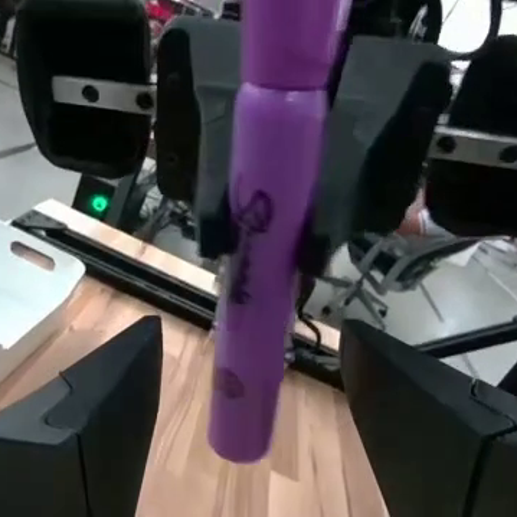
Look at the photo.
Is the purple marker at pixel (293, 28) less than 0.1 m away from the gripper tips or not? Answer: Yes
